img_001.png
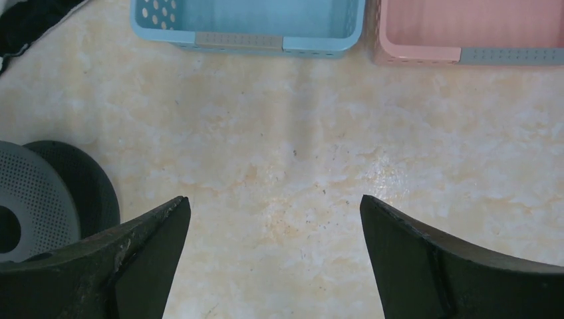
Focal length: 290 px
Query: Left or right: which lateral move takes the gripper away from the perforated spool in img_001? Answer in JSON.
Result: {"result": "right"}
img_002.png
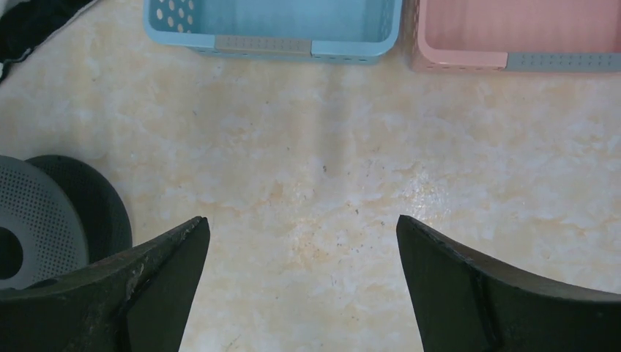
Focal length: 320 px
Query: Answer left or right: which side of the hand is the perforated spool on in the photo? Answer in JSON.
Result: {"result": "left"}
